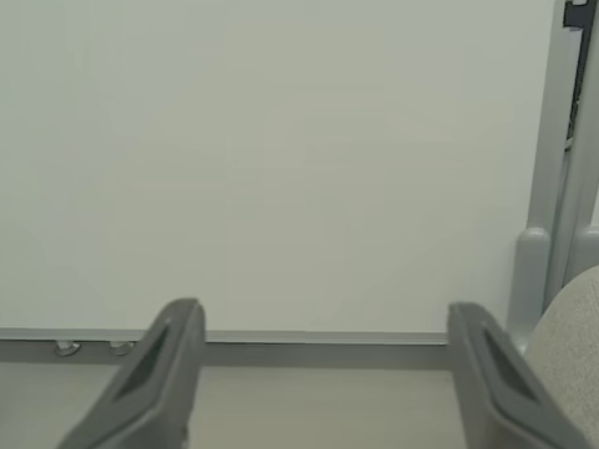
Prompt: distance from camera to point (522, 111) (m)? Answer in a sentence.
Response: The camera is separated from point (522, 111) by 0.683 meters.

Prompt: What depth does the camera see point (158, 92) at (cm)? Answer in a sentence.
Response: The z-distance from the camera to point (158, 92) is 71.7 centimeters.

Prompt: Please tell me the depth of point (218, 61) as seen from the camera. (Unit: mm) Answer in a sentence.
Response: From the lens, point (218, 61) is about 695 millimeters away.

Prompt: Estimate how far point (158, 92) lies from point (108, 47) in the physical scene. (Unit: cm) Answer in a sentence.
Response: The distance from point (108, 47) to point (158, 92) is 7.1 centimeters.

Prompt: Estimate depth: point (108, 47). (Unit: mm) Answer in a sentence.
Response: Point (108, 47) has a depth from the camera of 700 millimeters.

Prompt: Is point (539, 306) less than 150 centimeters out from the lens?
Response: yes

